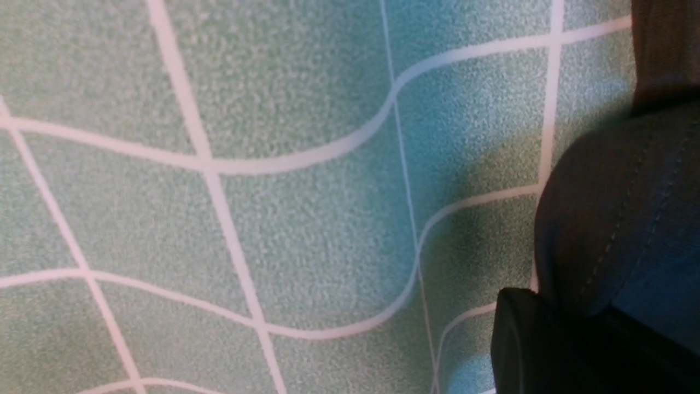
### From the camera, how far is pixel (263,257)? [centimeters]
10.8 cm or so.

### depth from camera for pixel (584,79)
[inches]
Somewhere near 4.5 in.

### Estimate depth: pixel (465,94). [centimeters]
Close to 11.0 cm.

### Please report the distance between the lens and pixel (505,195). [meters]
0.126 m from the camera.

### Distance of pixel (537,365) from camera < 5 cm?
no

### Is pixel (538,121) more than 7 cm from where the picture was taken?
yes

